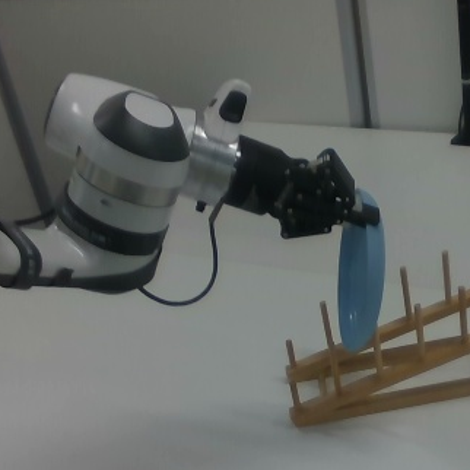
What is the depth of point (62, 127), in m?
0.83
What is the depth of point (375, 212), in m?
0.99
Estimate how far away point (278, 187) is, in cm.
92.5
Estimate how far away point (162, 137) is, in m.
0.79
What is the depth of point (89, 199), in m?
0.80
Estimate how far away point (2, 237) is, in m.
0.75
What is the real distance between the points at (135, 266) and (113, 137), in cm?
12.5
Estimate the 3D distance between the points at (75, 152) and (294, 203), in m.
0.25
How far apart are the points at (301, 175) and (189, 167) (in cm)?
12.1
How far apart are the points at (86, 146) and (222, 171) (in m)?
0.15
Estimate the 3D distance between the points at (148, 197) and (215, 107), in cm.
14.7
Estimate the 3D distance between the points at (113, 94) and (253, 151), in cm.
14.9
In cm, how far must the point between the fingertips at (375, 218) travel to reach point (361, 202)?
3.0
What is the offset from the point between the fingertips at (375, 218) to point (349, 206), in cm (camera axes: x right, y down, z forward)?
-3.0, -0.9, -3.3
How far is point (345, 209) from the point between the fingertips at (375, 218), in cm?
4.7
